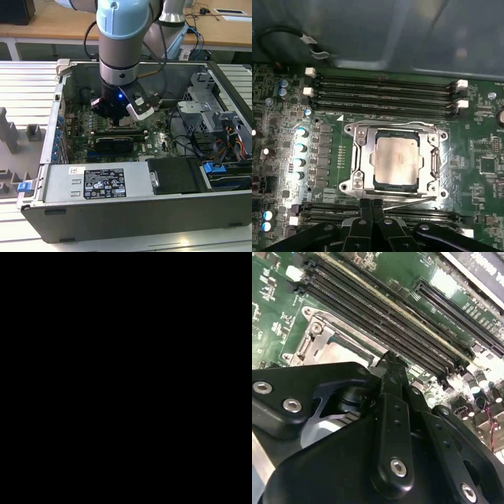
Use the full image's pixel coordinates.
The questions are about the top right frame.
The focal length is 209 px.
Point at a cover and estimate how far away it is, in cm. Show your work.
Location: (364, 158)
Endpoints: (352, 160), (440, 163)
Apparent size = sqrt((440 - 352)^2 + (163 - 160)^2) = 88 px
True size ≈ 8.3 cm
Distance = focal length * true size / apparent size = 209 * 8.3 / 88 = 19.7 cm
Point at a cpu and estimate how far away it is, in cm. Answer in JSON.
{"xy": [396, 160], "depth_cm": 19.3}
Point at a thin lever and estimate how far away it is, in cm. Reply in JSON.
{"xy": [414, 202], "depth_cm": 19.2}
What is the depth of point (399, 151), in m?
0.194
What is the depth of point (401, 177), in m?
0.190
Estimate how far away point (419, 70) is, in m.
0.213
